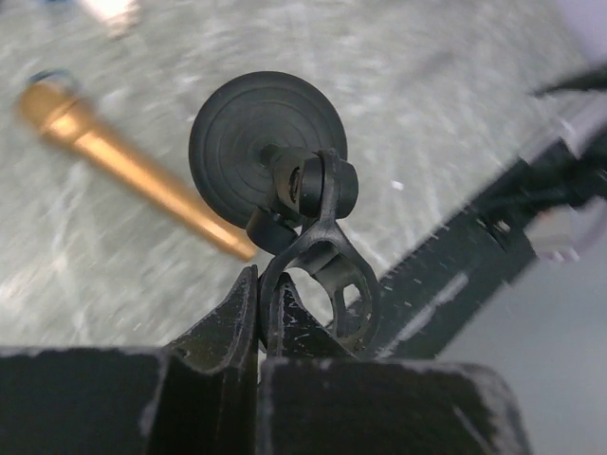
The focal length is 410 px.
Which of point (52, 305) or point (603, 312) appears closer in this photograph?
point (52, 305)

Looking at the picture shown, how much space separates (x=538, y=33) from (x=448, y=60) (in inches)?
7.54

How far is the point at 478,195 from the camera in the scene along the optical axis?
543 millimetres

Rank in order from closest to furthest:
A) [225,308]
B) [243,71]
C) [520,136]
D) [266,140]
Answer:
[225,308] < [266,140] < [243,71] < [520,136]

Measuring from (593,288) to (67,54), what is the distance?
2.384 ft

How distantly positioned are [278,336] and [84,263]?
1.075 ft

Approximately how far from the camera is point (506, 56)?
59.1 centimetres

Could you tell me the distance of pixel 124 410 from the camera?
0.03 meters

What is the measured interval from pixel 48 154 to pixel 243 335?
1.150 feet

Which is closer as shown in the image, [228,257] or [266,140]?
[266,140]

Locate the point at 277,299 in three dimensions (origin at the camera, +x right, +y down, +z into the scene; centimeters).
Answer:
(-0.7, 1.9, 11.1)

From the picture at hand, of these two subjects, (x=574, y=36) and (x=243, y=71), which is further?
(x=574, y=36)

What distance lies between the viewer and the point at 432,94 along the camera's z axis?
0.53m

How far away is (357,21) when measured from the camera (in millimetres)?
495

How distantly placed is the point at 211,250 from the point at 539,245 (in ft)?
1.47

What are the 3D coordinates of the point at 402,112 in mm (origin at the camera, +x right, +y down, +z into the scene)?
(121, -141, 508)

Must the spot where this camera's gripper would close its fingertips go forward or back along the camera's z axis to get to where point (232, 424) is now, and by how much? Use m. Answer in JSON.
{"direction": "back", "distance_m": 0.094}

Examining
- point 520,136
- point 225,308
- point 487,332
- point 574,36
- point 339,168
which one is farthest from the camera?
point 574,36

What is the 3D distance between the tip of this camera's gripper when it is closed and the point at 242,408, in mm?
95

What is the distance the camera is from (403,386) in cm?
3.2

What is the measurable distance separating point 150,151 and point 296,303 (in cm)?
32.7

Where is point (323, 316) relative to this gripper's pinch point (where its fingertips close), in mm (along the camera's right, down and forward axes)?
(33, 77, 291)

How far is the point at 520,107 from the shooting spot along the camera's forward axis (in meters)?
0.59

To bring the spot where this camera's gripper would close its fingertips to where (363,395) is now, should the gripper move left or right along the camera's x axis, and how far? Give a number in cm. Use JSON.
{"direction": "right", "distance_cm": 1.6}

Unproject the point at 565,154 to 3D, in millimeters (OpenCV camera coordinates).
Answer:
(380, -105, 605)

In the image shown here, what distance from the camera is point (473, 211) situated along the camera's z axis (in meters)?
0.53

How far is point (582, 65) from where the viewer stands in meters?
0.66
